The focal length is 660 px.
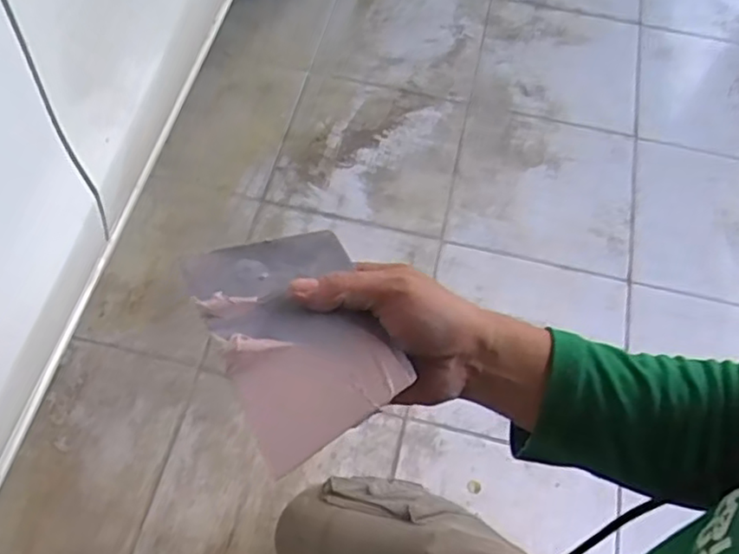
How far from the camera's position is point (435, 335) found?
395 mm

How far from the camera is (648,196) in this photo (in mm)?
1119

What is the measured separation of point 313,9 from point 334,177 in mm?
389

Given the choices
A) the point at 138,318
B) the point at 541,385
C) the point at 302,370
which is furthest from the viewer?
the point at 138,318

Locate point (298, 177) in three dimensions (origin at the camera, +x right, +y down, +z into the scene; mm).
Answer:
(-121, -171, 1123)

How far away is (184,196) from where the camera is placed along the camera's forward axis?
1.113 metres

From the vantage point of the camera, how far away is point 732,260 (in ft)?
3.532

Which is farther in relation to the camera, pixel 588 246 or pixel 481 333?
pixel 588 246

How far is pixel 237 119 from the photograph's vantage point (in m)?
1.170

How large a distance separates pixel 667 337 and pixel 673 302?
56 mm

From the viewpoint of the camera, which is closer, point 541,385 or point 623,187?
point 541,385

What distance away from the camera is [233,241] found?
110.6cm

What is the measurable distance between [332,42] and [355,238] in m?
0.436

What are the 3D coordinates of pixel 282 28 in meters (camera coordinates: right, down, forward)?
(-0.166, -0.474, 1.256)

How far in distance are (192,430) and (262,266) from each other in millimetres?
569

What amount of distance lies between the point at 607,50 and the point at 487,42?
0.228 m

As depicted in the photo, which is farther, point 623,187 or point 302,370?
point 623,187

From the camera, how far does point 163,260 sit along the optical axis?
1057 millimetres

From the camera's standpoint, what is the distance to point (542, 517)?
2.861 feet

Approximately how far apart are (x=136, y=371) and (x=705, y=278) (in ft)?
2.891

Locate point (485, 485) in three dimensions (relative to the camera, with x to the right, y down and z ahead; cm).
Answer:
(15.5, 27.9, 88.7)

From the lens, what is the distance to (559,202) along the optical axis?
3.650 ft

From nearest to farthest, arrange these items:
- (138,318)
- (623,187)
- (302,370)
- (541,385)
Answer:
(302,370) < (541,385) < (138,318) < (623,187)
